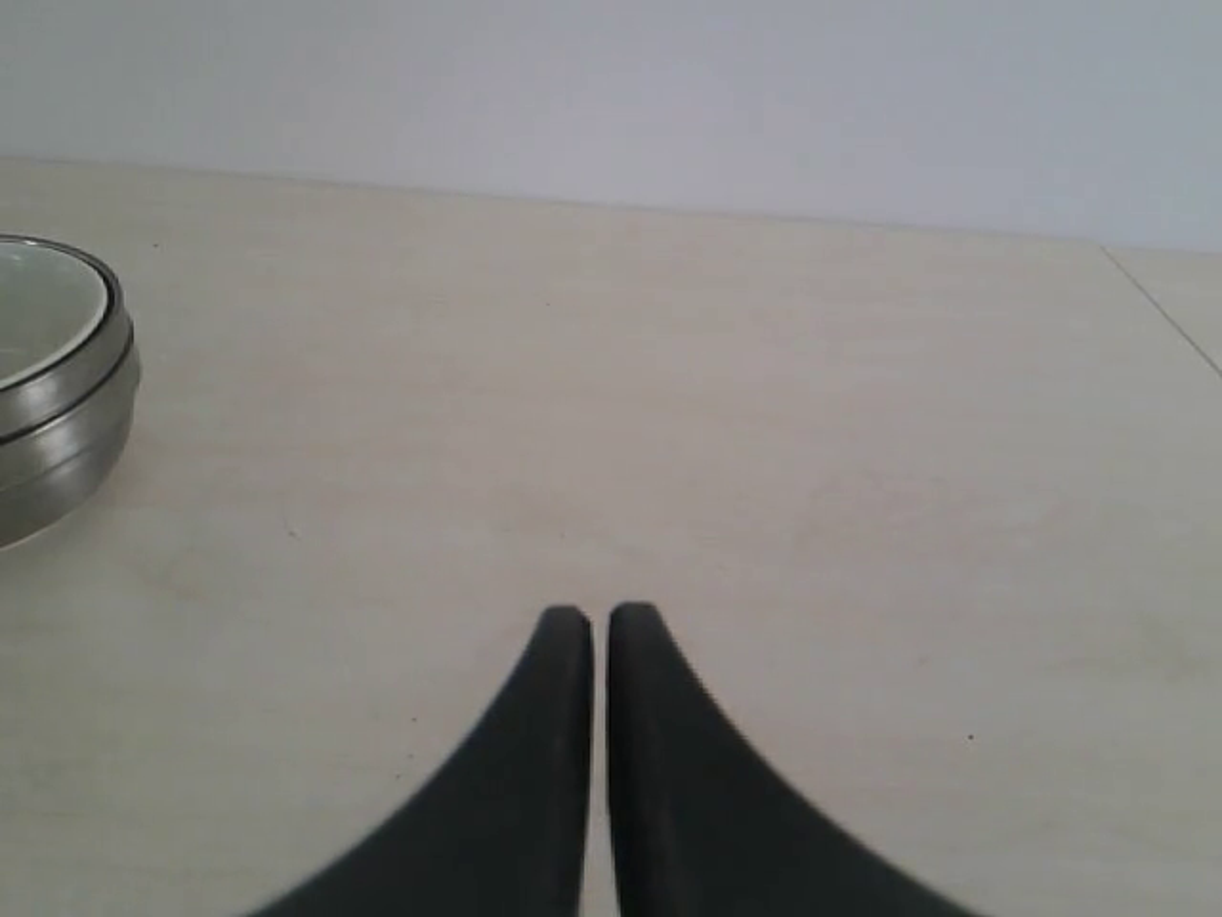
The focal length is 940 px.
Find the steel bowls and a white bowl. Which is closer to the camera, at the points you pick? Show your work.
Steel bowls: at (58, 426), depth ≈ 32.9 cm
White bowl: at (35, 312), depth ≈ 37.5 cm
Comparison: 32.9 < 37.5
Closer to the camera: steel bowls
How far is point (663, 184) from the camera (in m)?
0.666
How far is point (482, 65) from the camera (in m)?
0.612
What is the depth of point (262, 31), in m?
0.602
